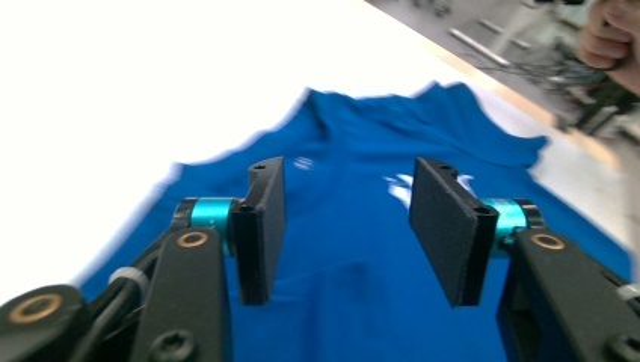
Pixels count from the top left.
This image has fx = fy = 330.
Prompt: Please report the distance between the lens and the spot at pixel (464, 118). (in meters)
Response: It's about 0.322 m away.

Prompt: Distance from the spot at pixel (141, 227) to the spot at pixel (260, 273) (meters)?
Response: Somewhere around 0.108 m.

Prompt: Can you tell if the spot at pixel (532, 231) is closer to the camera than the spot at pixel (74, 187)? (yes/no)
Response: Yes

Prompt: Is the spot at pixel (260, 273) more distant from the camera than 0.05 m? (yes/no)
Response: Yes

